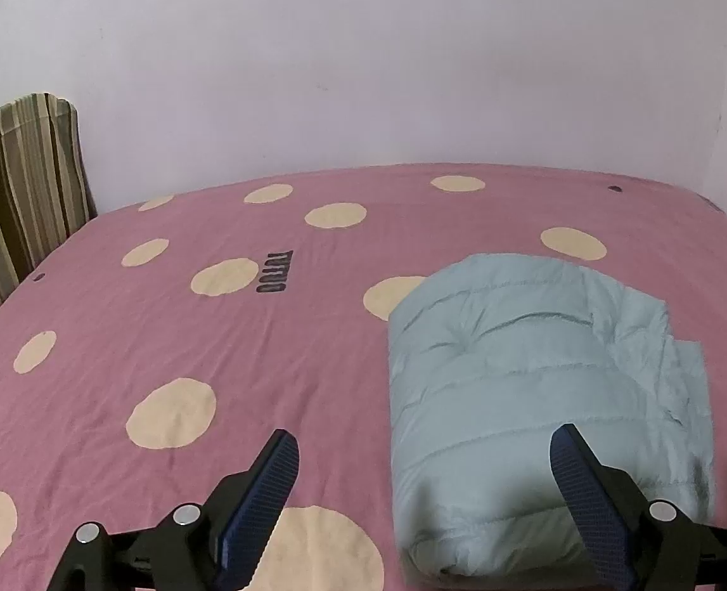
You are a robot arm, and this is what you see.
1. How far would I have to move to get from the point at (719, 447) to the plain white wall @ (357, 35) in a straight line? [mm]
962 mm
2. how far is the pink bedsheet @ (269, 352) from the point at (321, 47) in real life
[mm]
732 mm
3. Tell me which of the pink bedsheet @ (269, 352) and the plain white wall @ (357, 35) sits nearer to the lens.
the pink bedsheet
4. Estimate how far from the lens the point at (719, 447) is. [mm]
212 mm
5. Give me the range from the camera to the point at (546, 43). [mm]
701 mm
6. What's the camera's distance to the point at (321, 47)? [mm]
773 mm
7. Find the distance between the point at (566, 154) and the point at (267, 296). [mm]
797 mm
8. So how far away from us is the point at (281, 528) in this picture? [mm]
234 mm
